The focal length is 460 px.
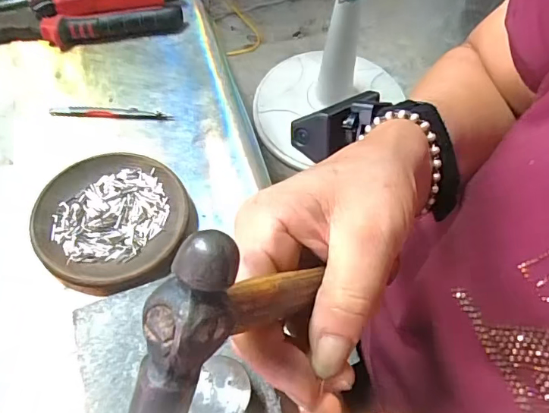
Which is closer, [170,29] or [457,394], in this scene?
[457,394]

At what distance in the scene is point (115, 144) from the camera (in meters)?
0.392

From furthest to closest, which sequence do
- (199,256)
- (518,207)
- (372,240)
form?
(518,207), (372,240), (199,256)

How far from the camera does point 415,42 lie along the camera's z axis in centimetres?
120.6

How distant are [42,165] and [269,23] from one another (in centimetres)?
104.6

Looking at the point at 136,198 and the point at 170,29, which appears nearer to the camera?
the point at 136,198

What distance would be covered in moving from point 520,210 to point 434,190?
48 mm

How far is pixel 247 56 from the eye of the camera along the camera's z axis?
121.6cm

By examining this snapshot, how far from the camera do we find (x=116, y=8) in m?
0.480

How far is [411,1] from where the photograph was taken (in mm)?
1183

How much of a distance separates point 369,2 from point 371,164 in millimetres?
1160

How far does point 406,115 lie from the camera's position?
9.76 inches

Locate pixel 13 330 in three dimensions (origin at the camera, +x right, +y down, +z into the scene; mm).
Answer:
(-180, 85, 318)

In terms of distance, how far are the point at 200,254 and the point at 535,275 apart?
16.9 cm

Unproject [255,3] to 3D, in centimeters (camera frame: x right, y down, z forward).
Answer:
(-5.4, -58.7, 133.4)

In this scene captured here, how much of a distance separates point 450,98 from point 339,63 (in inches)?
27.34

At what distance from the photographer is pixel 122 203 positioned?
1.201ft

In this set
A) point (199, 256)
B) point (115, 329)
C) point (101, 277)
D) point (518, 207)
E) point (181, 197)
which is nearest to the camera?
point (199, 256)

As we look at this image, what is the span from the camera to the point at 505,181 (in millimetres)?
224

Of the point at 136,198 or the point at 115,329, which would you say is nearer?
the point at 115,329

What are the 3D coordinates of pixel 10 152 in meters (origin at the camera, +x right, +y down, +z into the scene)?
(-0.225, -0.046, 0.394)

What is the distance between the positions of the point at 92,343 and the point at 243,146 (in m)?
0.214

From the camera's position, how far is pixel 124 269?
33.3 centimetres
